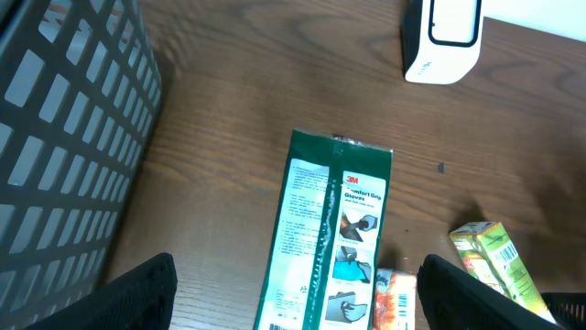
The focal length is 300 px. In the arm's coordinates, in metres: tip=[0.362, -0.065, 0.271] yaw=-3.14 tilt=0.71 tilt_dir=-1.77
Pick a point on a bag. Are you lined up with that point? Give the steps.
Bag: pixel (316, 294)
Spot straight below the gripper: (255, 244)
Offset right in the image ~ 0.072 m
Offset up in the image ~ -0.055 m
Image right, in the arm's axes = (cos(yaw), sin(yaw)) = (cos(-3.14), sin(-3.14)) = (-1.000, -0.002)
Image up, in the arm's axes = (-sin(yaw), cos(yaw)) = (0.002, -1.000)
Move = offset right * image right + offset up * image up = 0.072 * (-1.000, -0.002) + (-0.055) * (0.002, -1.000) = (-0.072, 0.055) m
Target = tip + move = (0.362, -0.065) + (-0.072, 0.055) = (0.290, -0.010) m
Distance to move = sqrt((-0.072)**2 + 0.055**2) = 0.091 m
Lined up (within 0.02 m)? 0.091 >= 0.02, so no
